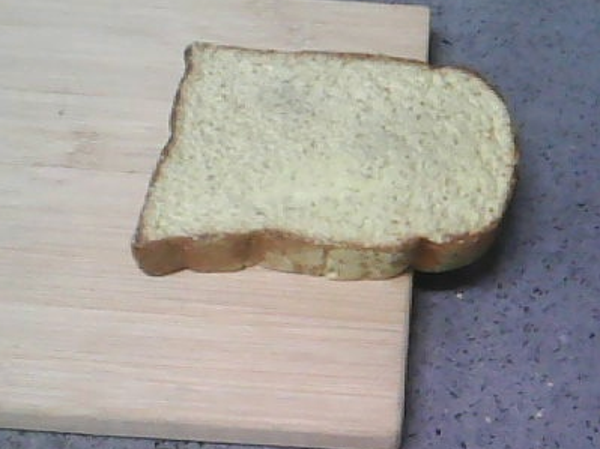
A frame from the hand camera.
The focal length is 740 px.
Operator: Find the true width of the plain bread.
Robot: 0.139 m
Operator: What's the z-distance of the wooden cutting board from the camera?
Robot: 0.292 m
